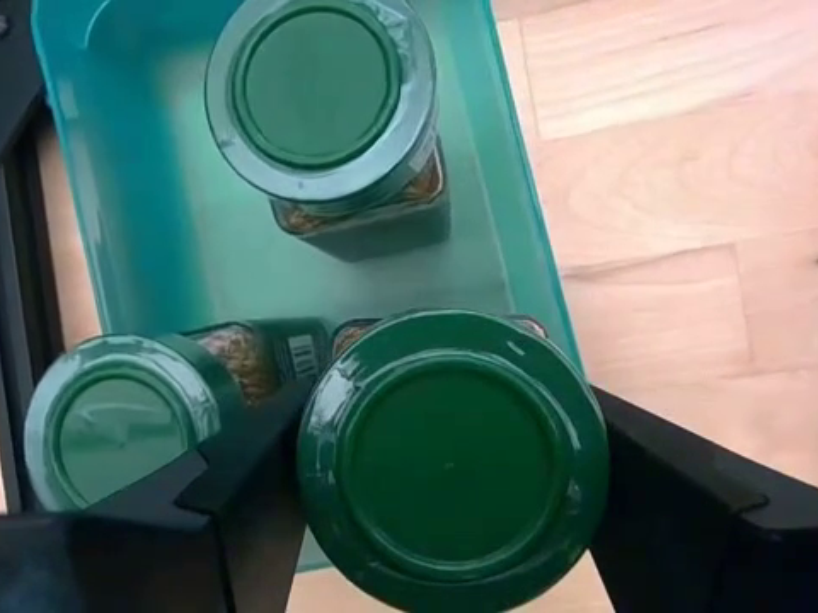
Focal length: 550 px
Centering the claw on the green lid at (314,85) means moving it 22 mm to the left and 60 mm up.
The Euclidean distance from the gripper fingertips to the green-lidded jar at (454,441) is 33 mm.
